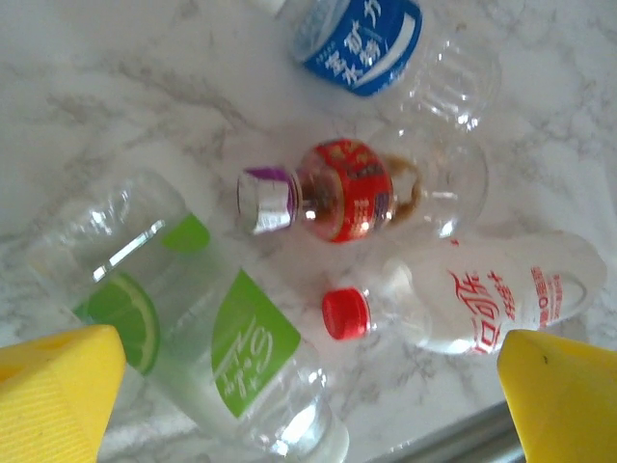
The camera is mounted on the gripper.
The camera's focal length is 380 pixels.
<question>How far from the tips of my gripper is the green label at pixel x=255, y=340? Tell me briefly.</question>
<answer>5.7 cm in a straight line.</answer>
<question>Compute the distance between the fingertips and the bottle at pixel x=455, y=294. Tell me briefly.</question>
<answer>About 16.9 cm.</answer>
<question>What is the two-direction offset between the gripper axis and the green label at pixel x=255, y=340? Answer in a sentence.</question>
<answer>It's 2.2 cm left and 3.7 cm down in the gripper's frame.</answer>
